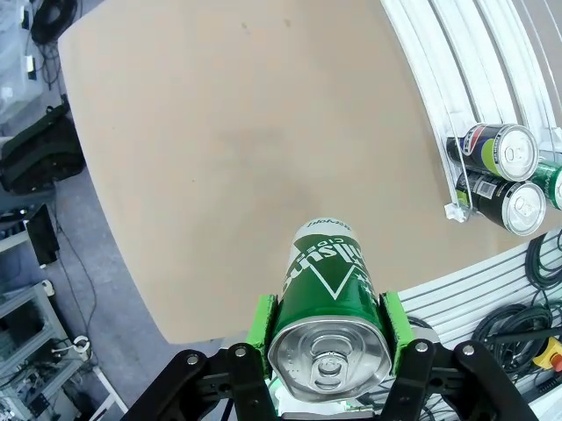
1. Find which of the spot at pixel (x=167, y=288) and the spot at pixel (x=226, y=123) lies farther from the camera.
spot at pixel (x=167, y=288)
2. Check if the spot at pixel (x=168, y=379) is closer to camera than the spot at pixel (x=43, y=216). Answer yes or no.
Yes
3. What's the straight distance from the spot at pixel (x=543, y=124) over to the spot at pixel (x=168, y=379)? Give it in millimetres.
526
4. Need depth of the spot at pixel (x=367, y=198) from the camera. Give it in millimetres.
414
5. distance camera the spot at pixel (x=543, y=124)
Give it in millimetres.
340
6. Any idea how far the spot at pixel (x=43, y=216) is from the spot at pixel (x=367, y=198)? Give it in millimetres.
1836
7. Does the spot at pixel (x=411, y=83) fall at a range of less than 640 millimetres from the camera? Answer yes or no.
Yes
